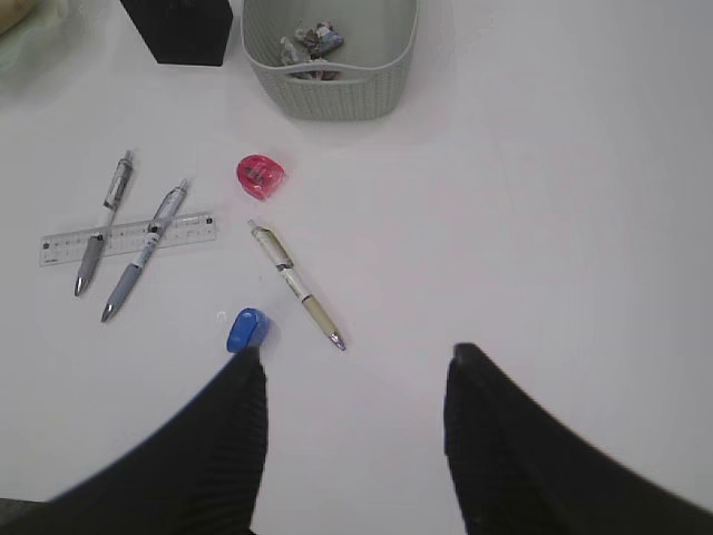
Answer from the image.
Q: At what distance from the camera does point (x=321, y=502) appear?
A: 41.8 cm
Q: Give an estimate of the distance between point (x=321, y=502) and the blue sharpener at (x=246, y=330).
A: 14.2 cm
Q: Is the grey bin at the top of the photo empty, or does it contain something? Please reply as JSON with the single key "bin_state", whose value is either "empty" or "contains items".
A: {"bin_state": "contains items"}
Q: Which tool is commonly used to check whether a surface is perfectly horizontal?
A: A spirit level.
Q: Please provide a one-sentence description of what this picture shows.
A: The picture shows a gripper's two dark fingers above a white surface on which there are three pens, a clear ruler, a small red item, a small blue item, a black object and a grey container with some small items inside.
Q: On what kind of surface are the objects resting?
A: The objects are resting on a plain, white, flat surface.
